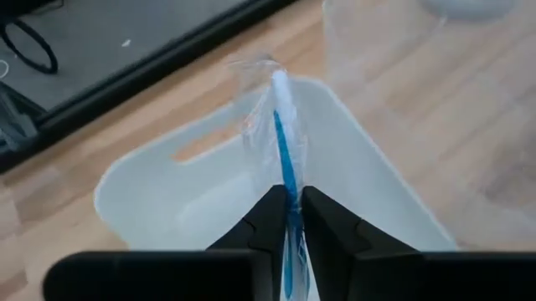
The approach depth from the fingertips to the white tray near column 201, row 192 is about 9 centimeters.
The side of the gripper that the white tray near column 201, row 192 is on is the left.
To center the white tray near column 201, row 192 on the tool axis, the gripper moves 6 centimeters to the left and 4 centimeters down.
